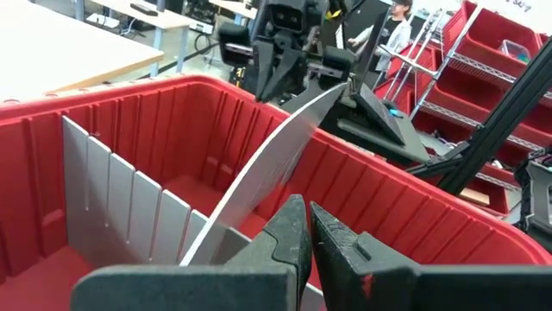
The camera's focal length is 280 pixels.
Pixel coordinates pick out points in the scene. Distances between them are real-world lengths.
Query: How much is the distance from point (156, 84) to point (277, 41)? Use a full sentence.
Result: The estimated distance from point (277, 41) to point (156, 84) is 174mm.
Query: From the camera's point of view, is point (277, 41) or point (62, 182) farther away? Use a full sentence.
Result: Measured from the camera, the farther of point (62, 182) and point (277, 41) is point (277, 41).
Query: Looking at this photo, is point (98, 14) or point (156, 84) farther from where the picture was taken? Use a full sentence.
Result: As for point (98, 14) and point (156, 84), the farther away is point (98, 14).
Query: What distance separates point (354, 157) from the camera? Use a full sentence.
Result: The distance from the camera to point (354, 157) is 384mm.
